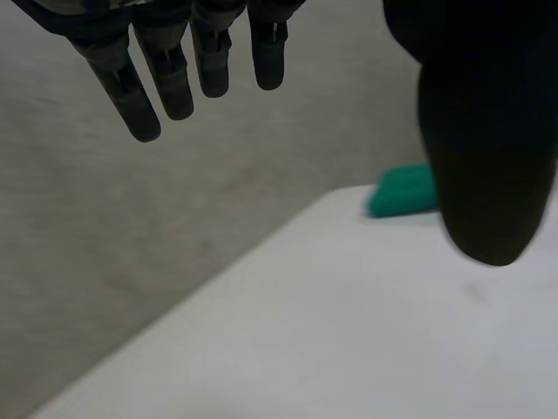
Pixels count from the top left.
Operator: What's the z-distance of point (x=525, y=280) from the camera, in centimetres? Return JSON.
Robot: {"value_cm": 37}
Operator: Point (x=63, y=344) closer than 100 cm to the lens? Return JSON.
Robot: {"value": true}
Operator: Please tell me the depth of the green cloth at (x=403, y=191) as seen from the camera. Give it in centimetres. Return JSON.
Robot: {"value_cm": 64}
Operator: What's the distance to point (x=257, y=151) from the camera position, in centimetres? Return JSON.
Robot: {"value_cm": 84}
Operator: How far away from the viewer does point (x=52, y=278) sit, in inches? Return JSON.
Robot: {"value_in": 21}
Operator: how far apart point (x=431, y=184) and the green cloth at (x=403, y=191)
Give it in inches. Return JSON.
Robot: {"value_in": 2}
